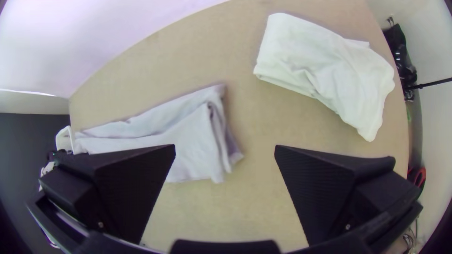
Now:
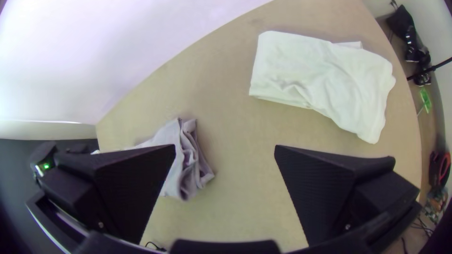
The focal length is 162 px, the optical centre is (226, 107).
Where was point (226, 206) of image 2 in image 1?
[211, 197]
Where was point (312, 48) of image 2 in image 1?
[324, 37]
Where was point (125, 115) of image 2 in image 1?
[103, 87]
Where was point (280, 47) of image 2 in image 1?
[293, 30]
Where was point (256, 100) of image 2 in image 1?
[257, 81]
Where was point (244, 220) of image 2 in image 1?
[230, 214]
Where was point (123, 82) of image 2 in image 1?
[105, 51]
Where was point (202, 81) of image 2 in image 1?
[198, 54]
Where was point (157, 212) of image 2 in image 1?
hidden
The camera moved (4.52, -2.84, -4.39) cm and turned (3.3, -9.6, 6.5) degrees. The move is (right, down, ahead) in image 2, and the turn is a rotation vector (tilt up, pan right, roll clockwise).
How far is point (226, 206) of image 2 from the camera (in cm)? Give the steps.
In image 1: (211, 197)
Lens distortion: too large to triangulate
Depth ≈ 36.0 cm
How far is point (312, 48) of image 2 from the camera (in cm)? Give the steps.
In image 1: (324, 37)
Lens distortion: too large to triangulate
Depth ≈ 26.7 cm
